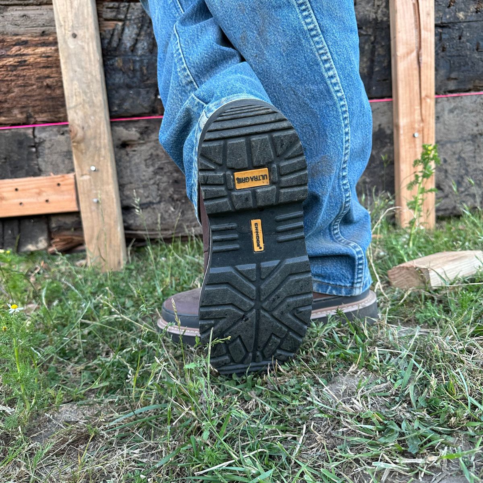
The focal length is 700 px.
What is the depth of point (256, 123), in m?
0.73
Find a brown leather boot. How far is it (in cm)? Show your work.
Pixel: (249, 242)
Opposite edges: (245, 371), (255, 101)
Span in the image = √((255 - 245)² + (371 - 101)²) = 270 px
Actual span ≈ 29.5 cm
Depth = focal length · actual span / span in the image = 700 · 29.5 / 270 = 76.5 cm
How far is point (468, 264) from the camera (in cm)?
103.9
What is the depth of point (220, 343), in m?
0.79
